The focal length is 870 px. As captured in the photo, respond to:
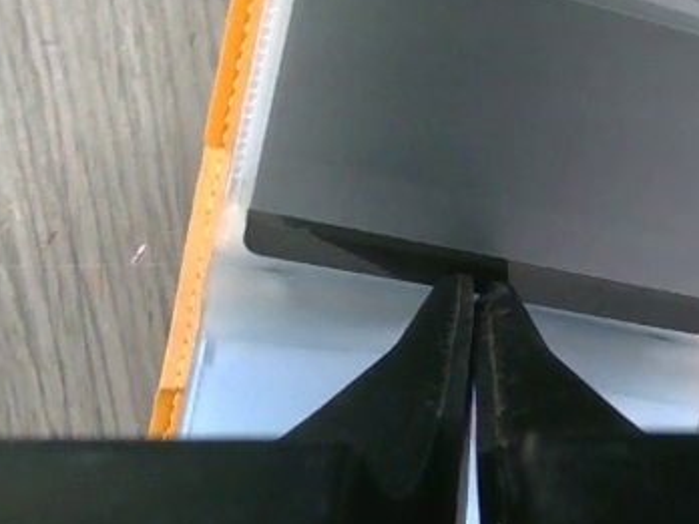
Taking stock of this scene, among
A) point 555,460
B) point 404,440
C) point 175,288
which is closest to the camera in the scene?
point 555,460

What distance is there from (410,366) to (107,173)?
0.225ft

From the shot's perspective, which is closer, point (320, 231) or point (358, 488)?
point (358, 488)

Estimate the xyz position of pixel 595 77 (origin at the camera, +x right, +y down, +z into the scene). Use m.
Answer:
(0.038, -0.028, 0.128)

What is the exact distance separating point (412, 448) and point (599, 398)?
0.079 feet

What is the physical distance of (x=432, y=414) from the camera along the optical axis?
8.8 centimetres

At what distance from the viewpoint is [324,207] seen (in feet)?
0.460

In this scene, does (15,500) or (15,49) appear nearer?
(15,500)

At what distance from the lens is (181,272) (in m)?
0.153

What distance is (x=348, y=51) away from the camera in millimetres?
127

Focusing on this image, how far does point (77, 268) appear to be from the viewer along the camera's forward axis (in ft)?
0.502

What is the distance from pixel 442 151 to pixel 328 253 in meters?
0.026

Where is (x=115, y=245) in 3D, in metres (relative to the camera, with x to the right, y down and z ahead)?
(-0.038, -0.003, 0.152)

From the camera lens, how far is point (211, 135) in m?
0.144

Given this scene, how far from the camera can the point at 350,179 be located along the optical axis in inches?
5.42

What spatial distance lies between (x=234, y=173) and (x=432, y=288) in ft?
0.122

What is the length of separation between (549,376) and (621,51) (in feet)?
0.185

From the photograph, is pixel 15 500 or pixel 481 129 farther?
pixel 481 129

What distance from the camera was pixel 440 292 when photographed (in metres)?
0.135

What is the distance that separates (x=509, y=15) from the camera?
4.87 inches

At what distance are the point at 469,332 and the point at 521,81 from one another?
4.0 centimetres

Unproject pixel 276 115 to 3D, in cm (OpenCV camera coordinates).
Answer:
(-1.1, -2.2, 13.3)

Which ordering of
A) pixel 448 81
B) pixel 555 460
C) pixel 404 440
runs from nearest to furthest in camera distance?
pixel 555 460, pixel 404 440, pixel 448 81
